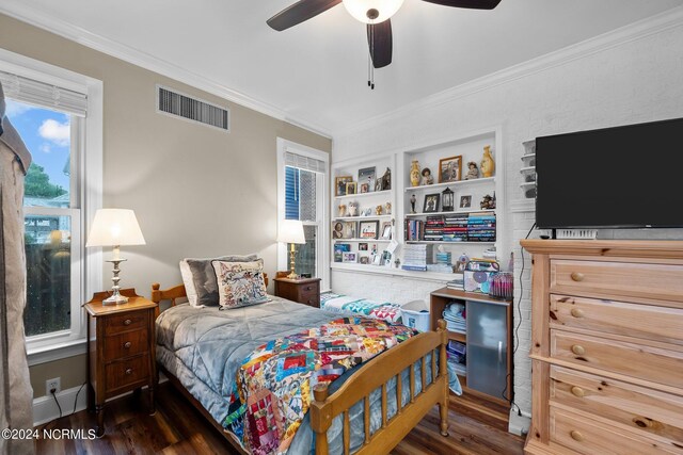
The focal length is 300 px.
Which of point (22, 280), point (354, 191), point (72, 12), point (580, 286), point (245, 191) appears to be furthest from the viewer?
point (354, 191)

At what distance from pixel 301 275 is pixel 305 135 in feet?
6.00

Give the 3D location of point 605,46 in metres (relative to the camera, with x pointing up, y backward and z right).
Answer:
(1.40, -2.33, 2.04)

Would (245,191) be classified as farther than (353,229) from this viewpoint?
No

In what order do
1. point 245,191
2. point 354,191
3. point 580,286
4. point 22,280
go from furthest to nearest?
point 354,191 → point 245,191 → point 580,286 → point 22,280

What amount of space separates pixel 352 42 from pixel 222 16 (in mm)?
952

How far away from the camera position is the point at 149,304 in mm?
2160

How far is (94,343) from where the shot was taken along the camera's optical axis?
2041mm

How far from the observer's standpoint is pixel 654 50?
7.14ft

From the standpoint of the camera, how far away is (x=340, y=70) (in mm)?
2783

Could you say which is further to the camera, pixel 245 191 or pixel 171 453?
pixel 245 191

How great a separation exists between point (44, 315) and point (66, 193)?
2.99ft

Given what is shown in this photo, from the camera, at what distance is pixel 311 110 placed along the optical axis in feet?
11.9

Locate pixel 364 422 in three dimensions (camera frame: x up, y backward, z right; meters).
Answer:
(-0.89, -1.38, 0.10)

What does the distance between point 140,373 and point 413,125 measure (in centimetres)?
344

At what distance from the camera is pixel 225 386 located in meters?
1.62

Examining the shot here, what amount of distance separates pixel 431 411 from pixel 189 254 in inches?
96.4

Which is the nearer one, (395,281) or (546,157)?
(546,157)

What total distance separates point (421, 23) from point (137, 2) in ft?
6.30

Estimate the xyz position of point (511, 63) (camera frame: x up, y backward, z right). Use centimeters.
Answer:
(146, -268, 151)

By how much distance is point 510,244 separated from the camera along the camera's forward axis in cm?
278

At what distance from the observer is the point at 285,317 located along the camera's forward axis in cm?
228

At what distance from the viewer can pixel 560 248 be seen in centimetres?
162
